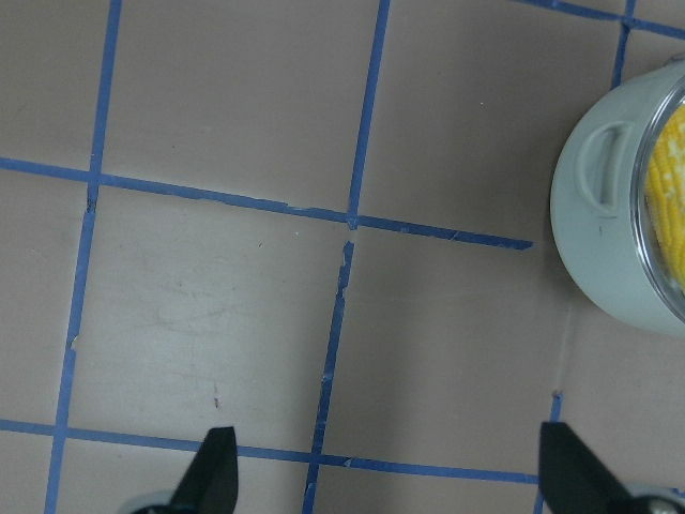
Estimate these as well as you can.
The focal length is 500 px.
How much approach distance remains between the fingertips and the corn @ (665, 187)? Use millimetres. 272 mm
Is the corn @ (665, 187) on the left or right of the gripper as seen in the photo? right
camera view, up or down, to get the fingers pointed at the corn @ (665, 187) up
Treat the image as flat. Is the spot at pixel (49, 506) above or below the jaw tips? below
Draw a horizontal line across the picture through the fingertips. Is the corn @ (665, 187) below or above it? above
